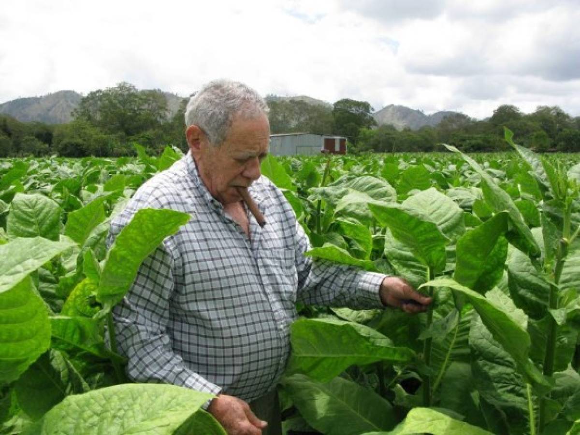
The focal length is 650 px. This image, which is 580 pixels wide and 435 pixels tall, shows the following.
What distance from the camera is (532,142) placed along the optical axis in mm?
38344

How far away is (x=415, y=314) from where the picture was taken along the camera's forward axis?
207 centimetres

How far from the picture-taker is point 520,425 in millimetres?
1630

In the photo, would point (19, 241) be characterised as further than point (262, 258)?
No

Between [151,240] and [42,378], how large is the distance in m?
0.40

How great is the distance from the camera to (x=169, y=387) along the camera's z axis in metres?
1.03

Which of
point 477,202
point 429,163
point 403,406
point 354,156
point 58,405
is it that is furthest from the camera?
point 354,156

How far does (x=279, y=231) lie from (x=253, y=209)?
22 centimetres

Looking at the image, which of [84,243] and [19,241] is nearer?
[19,241]

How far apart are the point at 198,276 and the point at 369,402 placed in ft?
2.17

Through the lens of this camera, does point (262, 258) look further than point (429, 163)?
No

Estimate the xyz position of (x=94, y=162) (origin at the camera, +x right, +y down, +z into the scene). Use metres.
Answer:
(-2.80, -0.80, 9.41)

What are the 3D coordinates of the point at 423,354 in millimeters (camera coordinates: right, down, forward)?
(391, 401, 1913)

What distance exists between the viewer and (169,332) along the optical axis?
2.14 meters

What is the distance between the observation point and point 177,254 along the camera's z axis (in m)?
2.07

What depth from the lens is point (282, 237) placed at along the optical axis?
2504 millimetres

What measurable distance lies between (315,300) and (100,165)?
6.30 metres

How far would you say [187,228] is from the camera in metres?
2.15

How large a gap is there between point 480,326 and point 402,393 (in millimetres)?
612

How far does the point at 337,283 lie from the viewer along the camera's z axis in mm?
2412

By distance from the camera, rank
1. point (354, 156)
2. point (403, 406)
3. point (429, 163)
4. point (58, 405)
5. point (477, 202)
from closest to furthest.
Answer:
point (58, 405)
point (403, 406)
point (477, 202)
point (429, 163)
point (354, 156)

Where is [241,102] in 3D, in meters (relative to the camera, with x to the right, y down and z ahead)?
(-0.17, -0.39, 2.24)

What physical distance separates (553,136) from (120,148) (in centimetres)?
3542
